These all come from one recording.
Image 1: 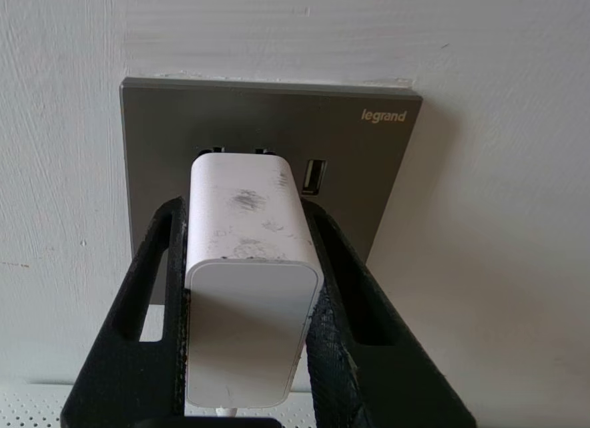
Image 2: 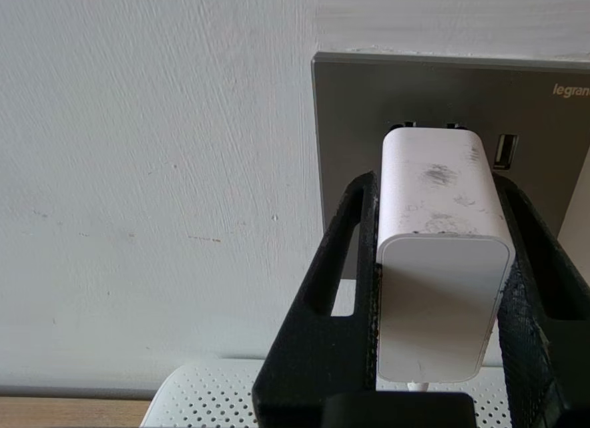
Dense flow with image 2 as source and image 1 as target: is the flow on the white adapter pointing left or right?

left

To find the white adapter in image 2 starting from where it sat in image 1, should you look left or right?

right

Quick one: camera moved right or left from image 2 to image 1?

right

